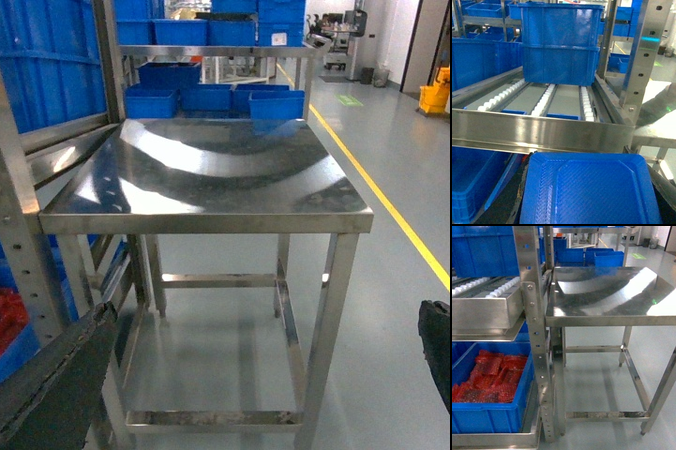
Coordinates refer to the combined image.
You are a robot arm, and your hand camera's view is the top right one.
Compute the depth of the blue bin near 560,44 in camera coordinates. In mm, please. About 831 mm from the camera.
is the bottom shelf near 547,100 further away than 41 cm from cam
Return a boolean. true
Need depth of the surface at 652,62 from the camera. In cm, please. The depth is 46.4 cm.
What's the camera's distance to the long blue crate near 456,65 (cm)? It's about 58.6 cm away.
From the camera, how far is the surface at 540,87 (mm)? It's 925 mm away.
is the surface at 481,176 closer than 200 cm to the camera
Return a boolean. true
